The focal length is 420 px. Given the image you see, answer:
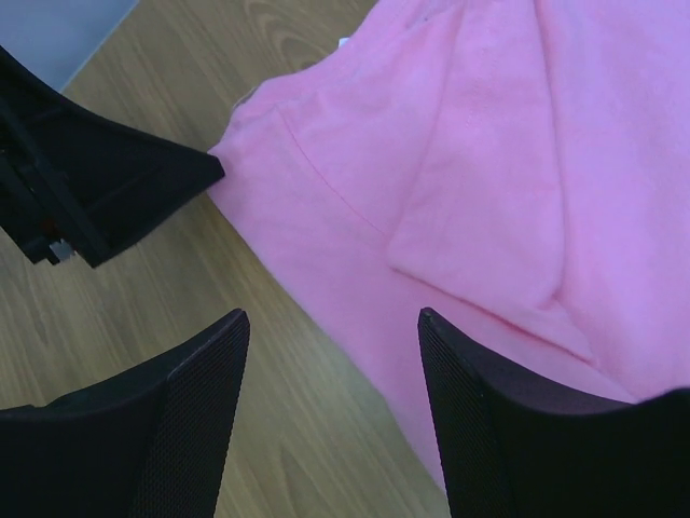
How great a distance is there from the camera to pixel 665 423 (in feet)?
0.123

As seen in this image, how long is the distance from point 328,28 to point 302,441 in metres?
0.247

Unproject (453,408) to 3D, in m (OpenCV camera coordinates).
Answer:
(0.025, 0.035, 0.101)

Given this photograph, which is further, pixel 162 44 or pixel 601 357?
pixel 162 44

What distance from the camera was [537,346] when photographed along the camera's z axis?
0.624 feet

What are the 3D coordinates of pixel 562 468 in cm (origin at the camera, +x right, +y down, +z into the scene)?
(2.8, 2.7, 5.5)

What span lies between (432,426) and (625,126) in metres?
0.163

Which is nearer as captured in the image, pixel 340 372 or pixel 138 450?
pixel 138 450

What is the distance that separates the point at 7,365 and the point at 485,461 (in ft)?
1.321

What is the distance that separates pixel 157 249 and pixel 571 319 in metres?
0.257

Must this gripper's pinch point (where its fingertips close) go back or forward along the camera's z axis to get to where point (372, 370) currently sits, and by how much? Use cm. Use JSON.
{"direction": "forward", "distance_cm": 6.8}

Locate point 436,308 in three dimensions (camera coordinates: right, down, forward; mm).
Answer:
(43, 23, 207)

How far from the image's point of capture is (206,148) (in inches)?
11.39

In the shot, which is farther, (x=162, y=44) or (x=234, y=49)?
(x=162, y=44)

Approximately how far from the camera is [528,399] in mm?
70

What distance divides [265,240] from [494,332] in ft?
0.455

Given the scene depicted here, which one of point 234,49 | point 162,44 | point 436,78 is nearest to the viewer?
point 436,78

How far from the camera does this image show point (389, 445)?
21.1 cm

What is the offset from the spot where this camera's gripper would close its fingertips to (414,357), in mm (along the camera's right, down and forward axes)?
(39, 28, 59)

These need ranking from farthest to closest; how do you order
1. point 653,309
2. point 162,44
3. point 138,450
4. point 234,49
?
point 162,44 → point 234,49 → point 653,309 → point 138,450

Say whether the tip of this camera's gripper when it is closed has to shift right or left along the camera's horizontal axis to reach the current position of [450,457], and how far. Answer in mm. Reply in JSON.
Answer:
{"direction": "right", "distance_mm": 32}

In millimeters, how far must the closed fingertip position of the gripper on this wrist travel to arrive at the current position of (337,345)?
84

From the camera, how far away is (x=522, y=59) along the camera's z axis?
0.203m

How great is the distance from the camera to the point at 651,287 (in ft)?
0.581

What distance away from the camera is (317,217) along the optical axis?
242 mm

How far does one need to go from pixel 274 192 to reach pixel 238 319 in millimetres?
132

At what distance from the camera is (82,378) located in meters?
0.304
